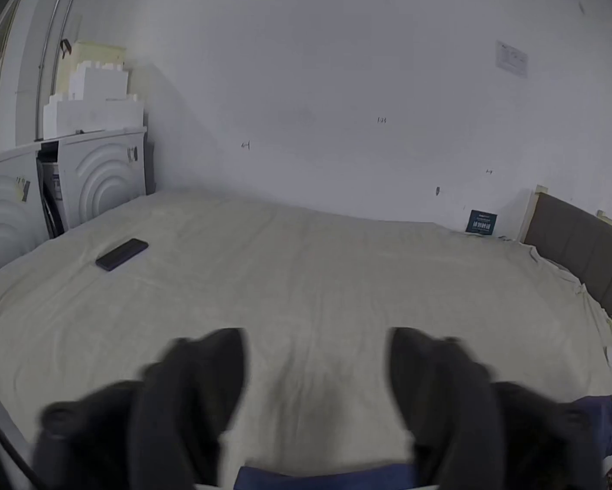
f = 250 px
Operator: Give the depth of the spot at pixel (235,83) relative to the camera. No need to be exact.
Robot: That's 40 in.
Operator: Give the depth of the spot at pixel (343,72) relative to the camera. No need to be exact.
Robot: That's 36 in.
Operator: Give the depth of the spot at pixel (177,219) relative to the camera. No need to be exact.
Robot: That's 33 in.
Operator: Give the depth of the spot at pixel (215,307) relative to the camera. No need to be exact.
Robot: That's 19 in.
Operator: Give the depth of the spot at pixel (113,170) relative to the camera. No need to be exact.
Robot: That's 36 in.
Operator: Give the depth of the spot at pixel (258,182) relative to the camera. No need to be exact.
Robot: That's 48 in.
